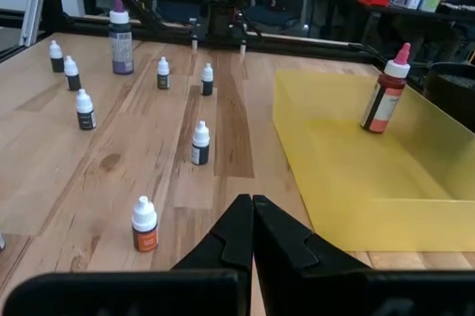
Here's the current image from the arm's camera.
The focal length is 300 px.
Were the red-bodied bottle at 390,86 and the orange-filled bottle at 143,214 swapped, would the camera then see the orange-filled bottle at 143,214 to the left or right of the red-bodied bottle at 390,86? right
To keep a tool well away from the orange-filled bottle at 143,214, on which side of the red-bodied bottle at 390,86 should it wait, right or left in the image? right
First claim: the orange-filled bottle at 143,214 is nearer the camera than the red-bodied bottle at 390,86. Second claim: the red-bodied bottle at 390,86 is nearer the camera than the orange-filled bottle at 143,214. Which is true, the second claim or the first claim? the first claim
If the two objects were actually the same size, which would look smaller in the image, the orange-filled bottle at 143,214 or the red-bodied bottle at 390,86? the red-bodied bottle
